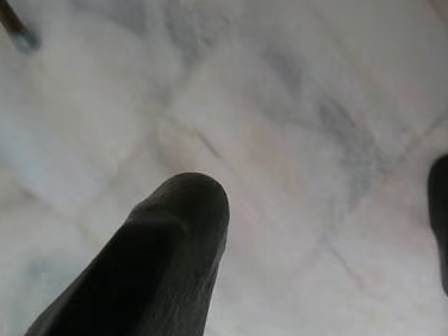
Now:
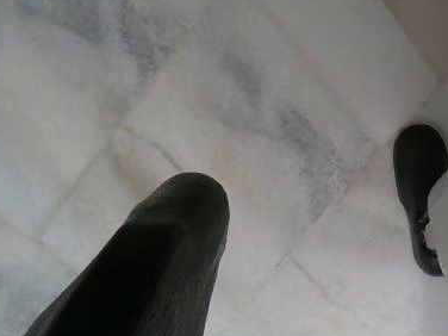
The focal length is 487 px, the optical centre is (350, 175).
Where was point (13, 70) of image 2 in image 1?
[63, 62]
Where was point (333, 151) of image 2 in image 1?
[371, 142]
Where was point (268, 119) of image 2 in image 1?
[308, 110]
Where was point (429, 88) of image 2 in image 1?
out of view
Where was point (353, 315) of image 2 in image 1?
[389, 306]
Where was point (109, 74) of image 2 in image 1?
[153, 65]
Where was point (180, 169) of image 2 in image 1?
[221, 159]
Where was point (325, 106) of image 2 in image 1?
[364, 97]
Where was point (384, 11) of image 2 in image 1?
[423, 3]
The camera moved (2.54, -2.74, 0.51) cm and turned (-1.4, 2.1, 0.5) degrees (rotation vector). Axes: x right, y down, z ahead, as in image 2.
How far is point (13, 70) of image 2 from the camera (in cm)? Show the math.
Same point in image 1: (63, 62)
Lens distortion: small
Corrected for the turn = (63, 62) rotated by (1.4, -2.1, -0.5) degrees = (36, 49)
Parallax in x = 36 - 13 = 23 px
Pixels from centre = 36 - 350 = -314 px
Depth = (focal length × move right - pixels from centre × move ahead) / parallax = (487 × 2.54 - (-314) × 0.51) / 23 = (1236.98 - (-160.14)) / 23 = 1397.12 / 23 = 60.7 cm
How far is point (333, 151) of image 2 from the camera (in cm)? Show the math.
Same point in image 1: (371, 142)
Lens distortion: small
Corrected for the turn = (371, 142) rotated by (1.4, -2.1, -0.5) degrees = (353, 130)
Parallax in y = 130 - 151 = -21 px
Pixels from centre = 130 - 175 = -45 px
Depth = (focal length × move down - pixels from centre × move ahead) / parallax = (487 × (-2.74) - (-45) × 0.51) / (-21) = (-1334.38 - (-22.95)) / (-21) = -1311.43 / (-21) = 62.4 cm
